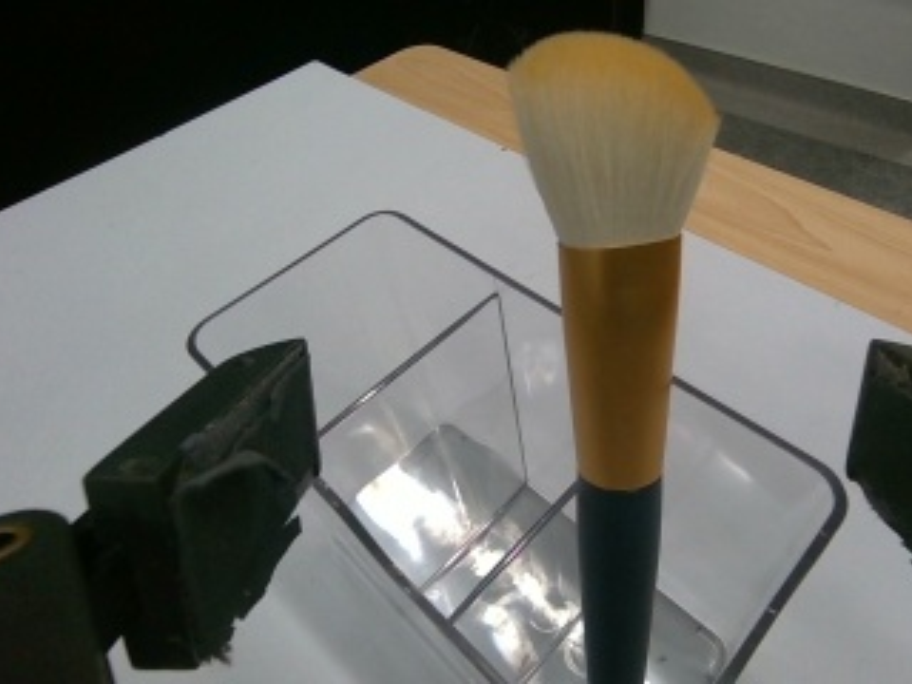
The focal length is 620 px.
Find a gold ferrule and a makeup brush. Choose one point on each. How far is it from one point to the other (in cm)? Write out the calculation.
Gold ferrule: pixel (619, 280), depth ≈ 10.0 cm
Makeup brush: pixel (614, 109), depth ≈ 8.7 cm
Difference across the image ≈ 2.3 cm
Depth difference = 10.0 - 8.7 = 1.3 cm
Distance = √(difference across the image² + depth difference²) = √(2.3² + 1.3²) = 2.6 cm
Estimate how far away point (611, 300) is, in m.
0.101
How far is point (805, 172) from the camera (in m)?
1.415
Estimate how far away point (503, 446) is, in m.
0.198
